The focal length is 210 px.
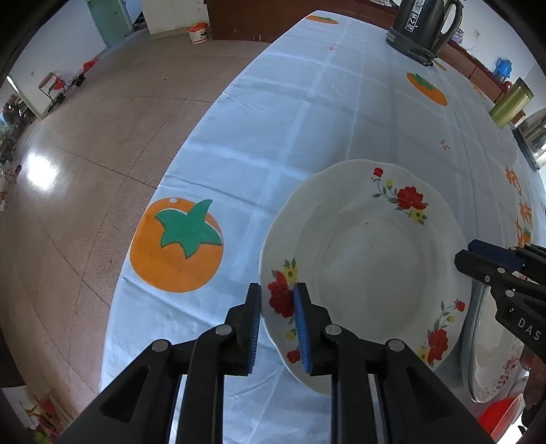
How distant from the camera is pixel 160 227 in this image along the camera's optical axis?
0.159m

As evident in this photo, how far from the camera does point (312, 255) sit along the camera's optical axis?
141 mm

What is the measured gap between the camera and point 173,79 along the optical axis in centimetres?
139.0

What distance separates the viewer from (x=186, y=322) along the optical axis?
0.460ft

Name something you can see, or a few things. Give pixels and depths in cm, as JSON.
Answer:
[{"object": "flowered white plate", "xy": [368, 263], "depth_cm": 15.0}]

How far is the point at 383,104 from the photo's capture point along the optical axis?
0.204 m

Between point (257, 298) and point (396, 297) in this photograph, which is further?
point (396, 297)

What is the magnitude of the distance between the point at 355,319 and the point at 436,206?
116mm

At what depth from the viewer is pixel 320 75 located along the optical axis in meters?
0.216

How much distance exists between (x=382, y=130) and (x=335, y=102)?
0.062 m

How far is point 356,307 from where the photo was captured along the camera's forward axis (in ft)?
0.463

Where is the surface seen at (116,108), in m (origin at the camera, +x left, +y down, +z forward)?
(1.547, -1.234, 1.321)

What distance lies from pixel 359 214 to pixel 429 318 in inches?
4.24

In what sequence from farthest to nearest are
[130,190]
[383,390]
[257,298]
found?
[130,190] → [257,298] → [383,390]

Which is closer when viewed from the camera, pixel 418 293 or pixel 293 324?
pixel 293 324

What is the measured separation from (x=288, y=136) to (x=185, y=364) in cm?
19.2

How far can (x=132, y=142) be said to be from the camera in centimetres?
118.2

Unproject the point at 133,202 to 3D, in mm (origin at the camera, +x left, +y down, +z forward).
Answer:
(862, -199, 1055)
